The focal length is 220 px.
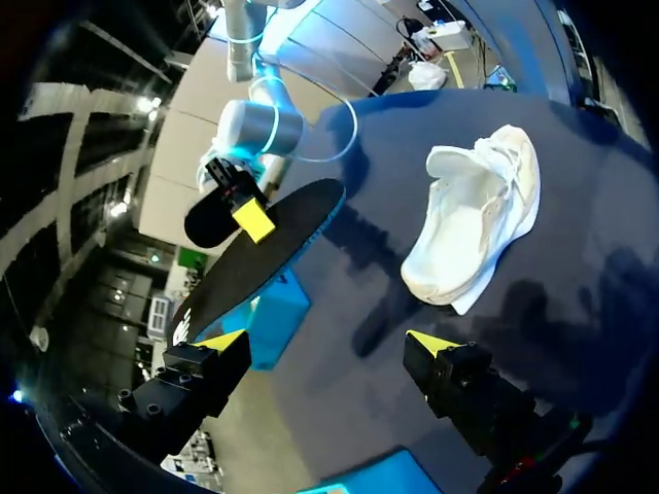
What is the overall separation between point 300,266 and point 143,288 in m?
8.077

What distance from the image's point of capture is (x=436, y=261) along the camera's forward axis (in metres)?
0.224

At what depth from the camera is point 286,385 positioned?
52.8 cm

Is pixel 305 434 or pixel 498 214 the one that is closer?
pixel 498 214

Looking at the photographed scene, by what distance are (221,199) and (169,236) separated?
270.1cm

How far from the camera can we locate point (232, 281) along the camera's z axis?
158 mm

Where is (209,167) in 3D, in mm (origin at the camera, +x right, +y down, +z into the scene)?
(-129, -92, 199)

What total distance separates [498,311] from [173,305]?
11.295 feet

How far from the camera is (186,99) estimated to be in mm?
1343

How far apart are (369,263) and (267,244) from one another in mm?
294

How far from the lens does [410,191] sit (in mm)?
391

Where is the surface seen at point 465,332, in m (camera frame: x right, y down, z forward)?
(0.190, 0.111, 0.241)

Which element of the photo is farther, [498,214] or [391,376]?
[391,376]

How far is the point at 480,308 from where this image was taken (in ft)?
0.772

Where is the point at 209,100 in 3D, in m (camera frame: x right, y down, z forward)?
(-1.124, -1.444, 1.466)

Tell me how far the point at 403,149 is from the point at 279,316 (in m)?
0.495

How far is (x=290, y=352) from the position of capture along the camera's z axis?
557mm

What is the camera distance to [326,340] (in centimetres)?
46.2

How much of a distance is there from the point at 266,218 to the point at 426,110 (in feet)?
1.534

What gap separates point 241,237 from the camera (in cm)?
19.7

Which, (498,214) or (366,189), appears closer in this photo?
(498,214)

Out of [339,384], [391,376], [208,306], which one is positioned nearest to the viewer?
[208,306]

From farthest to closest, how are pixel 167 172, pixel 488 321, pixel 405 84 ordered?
pixel 167 172 → pixel 405 84 → pixel 488 321
